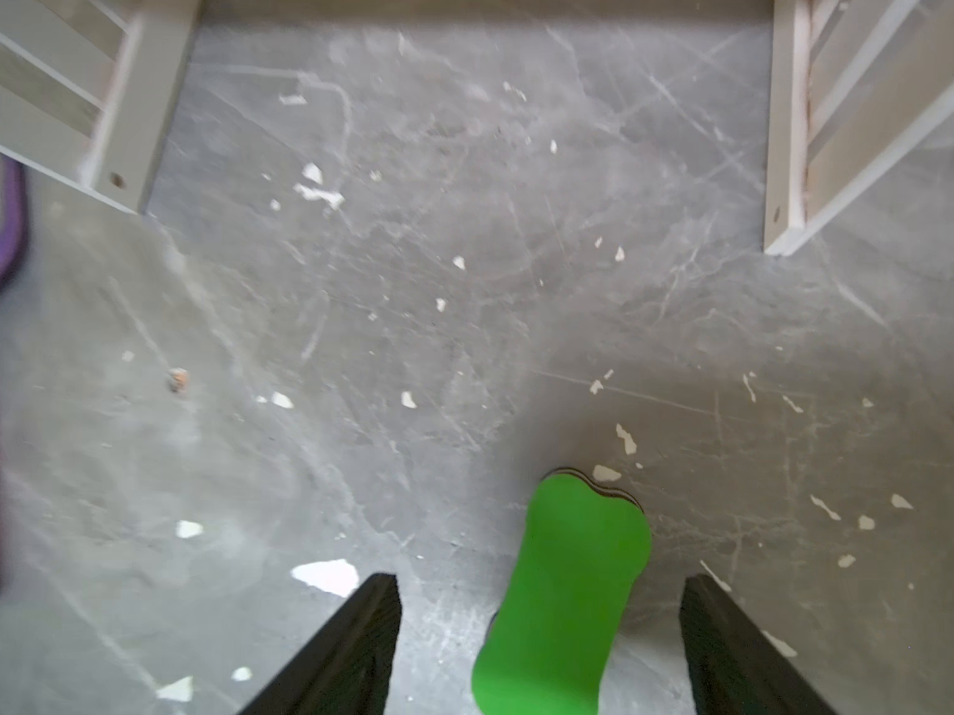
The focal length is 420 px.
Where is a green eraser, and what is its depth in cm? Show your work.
Pixel: (588, 535)
Opposite edges: (508, 588), (618, 624)
Size in pixels = √((618 − 508)² + (624 − 588)²) = 116 px
True size ≈ 3.5 cm
Depth = focal length × true size / size in pixels = 420 × 3.5 / 116 = 12.7 cm
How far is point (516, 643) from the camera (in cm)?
12.9
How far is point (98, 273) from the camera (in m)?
0.20
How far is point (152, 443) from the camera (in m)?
0.18
